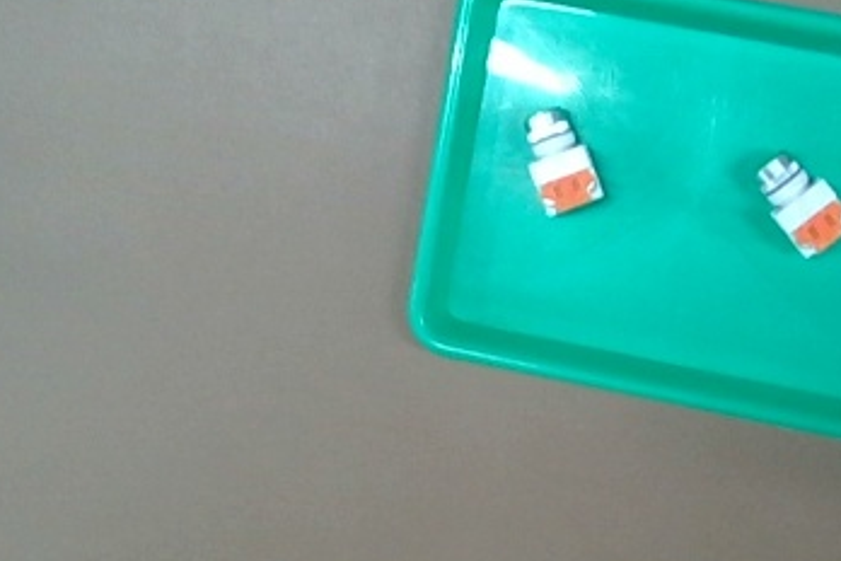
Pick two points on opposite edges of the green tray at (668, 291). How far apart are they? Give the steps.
Physical size ≈ 25.0 cm
Edges: (672, 399), (743, 1)
Size in the image = sqrt((743 - 672)^2 + (399 - 1)^2) = 404 px
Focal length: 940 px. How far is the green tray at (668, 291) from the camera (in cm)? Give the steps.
Distance = focal length * physical size / size in the image = 940 * 25.0 / 404 = 58.2 cm
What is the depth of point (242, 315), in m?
0.641
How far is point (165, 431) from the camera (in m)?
0.659
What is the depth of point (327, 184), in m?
0.623
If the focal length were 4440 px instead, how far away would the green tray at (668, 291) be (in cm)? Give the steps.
Distance = focal length * physical size / size in the image = 4440 * 25.0 / 404 = 274.8 cm
